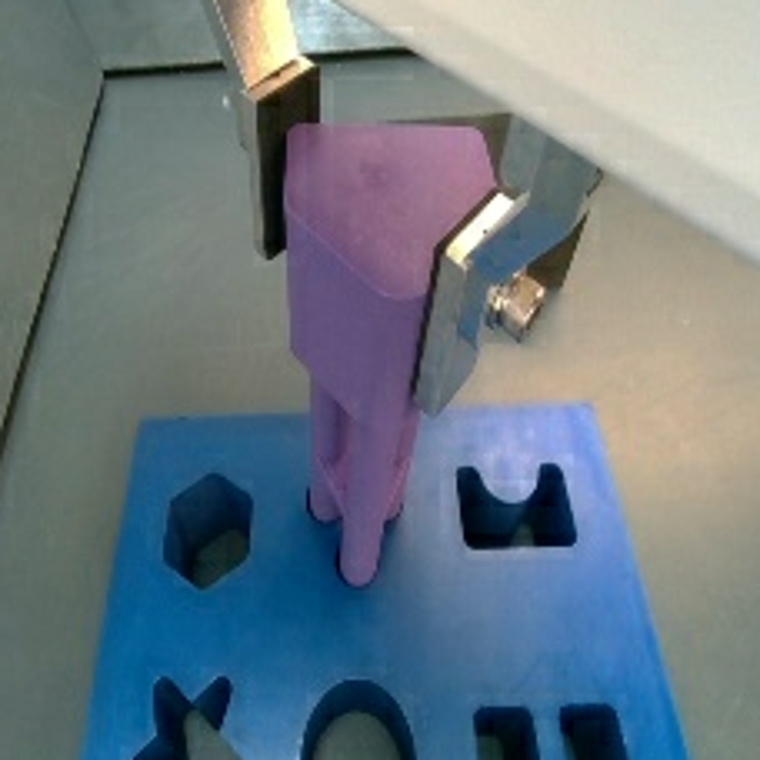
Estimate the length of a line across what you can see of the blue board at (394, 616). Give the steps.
Actual span ≈ 22.6 cm
Opposite edges: (108, 616), (648, 616)
Span in the image = 648 - 108 = 540 px
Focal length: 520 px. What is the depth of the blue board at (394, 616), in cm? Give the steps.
Distance from the camera = focal length · actual span / span in the image = 520 · 22.6 / 540 = 21.8 cm
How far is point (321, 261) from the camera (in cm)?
14.6
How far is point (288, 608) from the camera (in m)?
0.220
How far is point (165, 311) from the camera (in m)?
0.360
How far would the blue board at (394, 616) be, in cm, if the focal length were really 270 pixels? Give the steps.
Distance from the camera = focal length · actual span / span in the image = 270 · 22.6 / 540 = 11.3 cm
